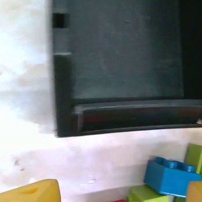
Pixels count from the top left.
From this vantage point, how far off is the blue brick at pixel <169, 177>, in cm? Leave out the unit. 15.9
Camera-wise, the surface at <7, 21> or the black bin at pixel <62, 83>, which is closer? black bin at pixel <62, 83>
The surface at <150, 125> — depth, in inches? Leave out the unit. 6.2
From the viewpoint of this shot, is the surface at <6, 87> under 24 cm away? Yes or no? Yes.
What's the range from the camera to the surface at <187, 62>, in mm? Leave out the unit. 191
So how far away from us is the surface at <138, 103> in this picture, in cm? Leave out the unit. 14.5
